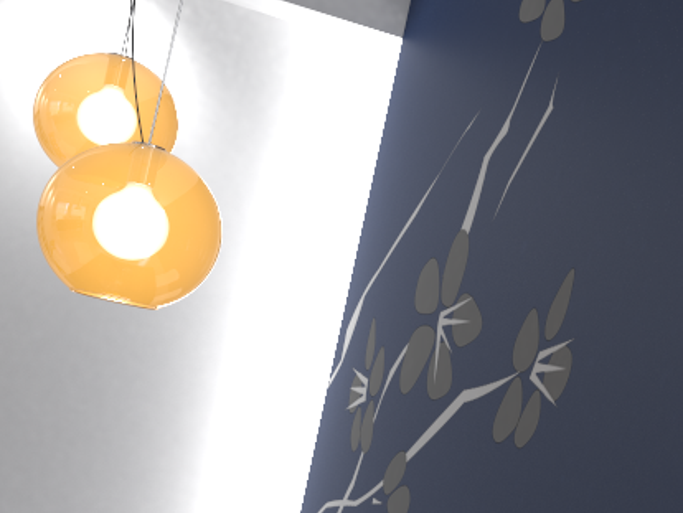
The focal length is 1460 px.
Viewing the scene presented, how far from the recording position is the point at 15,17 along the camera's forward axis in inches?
263

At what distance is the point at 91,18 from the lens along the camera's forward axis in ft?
22.3

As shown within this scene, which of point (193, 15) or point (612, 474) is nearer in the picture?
point (612, 474)

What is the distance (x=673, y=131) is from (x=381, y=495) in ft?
7.10

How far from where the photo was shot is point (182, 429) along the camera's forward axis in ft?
22.3

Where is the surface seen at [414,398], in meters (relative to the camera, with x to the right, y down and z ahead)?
(0.28, 0.54, 5.58)

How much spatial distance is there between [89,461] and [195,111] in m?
1.68

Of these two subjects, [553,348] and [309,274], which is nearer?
[553,348]

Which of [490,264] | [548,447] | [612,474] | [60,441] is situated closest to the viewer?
[612,474]

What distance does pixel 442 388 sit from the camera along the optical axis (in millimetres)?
5324

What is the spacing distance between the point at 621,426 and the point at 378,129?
3.41m

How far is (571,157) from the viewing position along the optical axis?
4.74 metres

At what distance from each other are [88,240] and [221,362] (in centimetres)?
417

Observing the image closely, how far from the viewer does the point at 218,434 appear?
6859 millimetres

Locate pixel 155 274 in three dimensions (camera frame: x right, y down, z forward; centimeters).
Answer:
(-35, 4, 278)

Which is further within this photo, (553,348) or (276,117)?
(276,117)

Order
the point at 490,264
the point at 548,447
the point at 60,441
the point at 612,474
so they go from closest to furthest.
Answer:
the point at 612,474, the point at 548,447, the point at 490,264, the point at 60,441

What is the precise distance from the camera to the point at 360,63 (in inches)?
282

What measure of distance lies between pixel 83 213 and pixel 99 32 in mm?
4201

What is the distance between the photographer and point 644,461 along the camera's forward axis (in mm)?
3811

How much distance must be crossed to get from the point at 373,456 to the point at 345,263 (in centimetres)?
144

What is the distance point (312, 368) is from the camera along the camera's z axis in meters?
7.01

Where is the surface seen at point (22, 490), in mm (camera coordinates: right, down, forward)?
(-1427, 1051, 6590)
